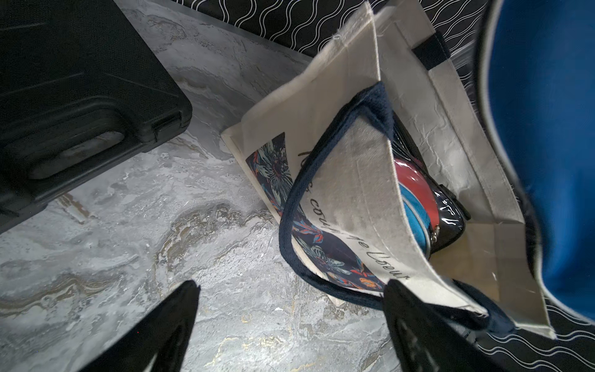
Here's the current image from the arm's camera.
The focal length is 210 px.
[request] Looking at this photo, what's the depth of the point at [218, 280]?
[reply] 27.8 cm
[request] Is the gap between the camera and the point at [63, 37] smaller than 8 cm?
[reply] No
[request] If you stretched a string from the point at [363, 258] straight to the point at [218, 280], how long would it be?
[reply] 19.8 cm
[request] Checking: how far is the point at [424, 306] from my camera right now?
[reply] 7.4 cm
